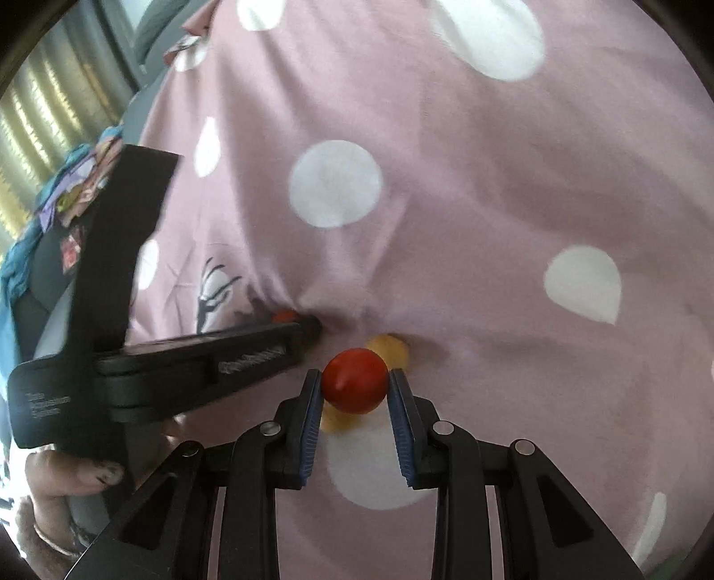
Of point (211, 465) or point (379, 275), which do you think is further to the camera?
point (379, 275)

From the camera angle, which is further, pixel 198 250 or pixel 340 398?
pixel 198 250

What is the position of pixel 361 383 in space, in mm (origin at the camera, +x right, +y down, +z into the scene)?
(2, 37, 105)

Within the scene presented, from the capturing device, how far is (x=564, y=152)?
11.0 centimetres

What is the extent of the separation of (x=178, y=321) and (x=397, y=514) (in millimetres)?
256

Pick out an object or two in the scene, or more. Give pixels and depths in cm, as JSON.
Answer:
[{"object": "brighter red tomato", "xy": [356, 380], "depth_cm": 10.5}]

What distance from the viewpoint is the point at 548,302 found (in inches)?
5.56

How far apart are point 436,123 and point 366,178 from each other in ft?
0.223

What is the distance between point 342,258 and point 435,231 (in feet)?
0.215

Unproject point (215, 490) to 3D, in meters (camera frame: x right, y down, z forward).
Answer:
(-0.042, 0.058, 0.056)

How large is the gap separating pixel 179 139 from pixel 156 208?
0.305 m

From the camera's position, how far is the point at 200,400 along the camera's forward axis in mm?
69

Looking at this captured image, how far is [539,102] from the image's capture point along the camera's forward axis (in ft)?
0.327

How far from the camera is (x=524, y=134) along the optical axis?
0.390 ft

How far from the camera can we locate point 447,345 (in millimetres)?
149

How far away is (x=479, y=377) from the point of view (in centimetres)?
14.0

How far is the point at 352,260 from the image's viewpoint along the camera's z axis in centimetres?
17.5

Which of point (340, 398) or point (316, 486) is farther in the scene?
point (316, 486)
